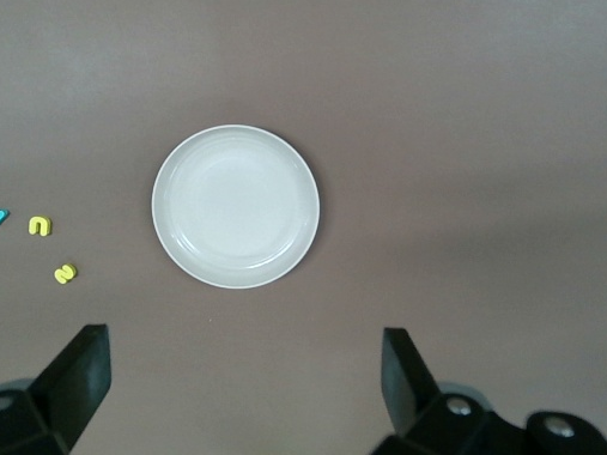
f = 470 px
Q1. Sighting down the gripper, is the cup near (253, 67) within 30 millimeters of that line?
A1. I'd need a view that shows the cup, and this one doesn't.

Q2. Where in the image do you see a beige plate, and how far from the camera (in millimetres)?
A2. (236, 206), 568 millimeters

